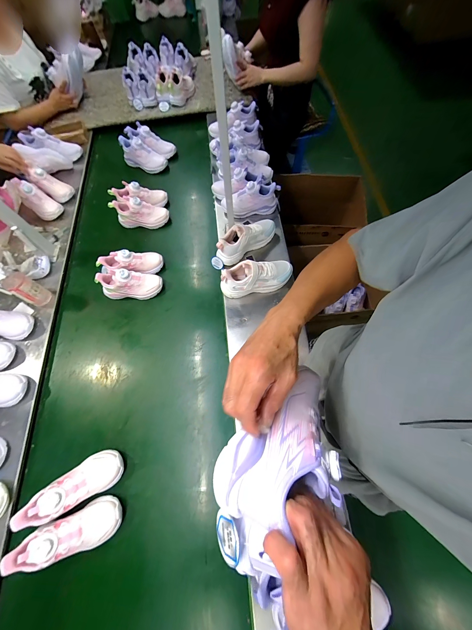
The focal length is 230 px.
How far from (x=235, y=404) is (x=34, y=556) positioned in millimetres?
597

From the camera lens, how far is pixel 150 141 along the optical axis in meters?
1.034

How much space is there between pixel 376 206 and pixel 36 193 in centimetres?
199.3

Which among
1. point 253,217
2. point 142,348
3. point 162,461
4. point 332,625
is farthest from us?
point 253,217

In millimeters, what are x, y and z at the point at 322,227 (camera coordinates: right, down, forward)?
(423, -424, 1121)

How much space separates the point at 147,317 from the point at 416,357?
2.397ft

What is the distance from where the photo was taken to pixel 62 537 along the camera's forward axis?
1.620ft

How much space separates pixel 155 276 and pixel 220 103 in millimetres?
495

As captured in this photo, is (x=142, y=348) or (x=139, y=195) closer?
(x=142, y=348)

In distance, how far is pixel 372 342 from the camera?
1.062ft

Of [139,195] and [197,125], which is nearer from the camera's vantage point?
[139,195]

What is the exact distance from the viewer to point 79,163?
42.01 inches

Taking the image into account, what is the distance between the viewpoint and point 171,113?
3.879ft

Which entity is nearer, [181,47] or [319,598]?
[319,598]

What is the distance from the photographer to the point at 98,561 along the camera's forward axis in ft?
1.734

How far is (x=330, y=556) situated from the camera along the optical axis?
19.5 cm

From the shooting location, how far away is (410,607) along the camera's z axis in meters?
1.143

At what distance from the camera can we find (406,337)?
0.265 m

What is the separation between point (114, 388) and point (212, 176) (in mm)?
923

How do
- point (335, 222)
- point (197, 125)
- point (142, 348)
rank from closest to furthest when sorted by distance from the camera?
1. point (142, 348)
2. point (197, 125)
3. point (335, 222)

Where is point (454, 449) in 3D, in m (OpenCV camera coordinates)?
(0.189, 0.117, 0.200)

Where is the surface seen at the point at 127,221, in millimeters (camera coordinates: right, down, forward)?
(-422, -364, 894)

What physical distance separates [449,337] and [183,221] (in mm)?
919
